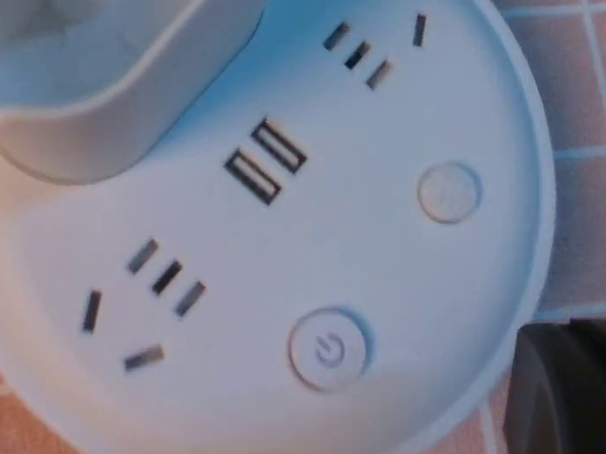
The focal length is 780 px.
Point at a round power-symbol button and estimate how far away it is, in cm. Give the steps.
Position in the image: (327, 352)
Endpoints: (310, 314), (346, 386)
Apparent span = √((346 - 310)² + (386 - 314)²) = 80 px
Physical span ≈ 1.6 cm
Distance from the camera = focal length · physical span / apparent span = 780 · 1.6 / 80 = 15.6 cm
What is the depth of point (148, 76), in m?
0.110
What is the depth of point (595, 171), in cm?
20.2
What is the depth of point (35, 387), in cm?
14.9
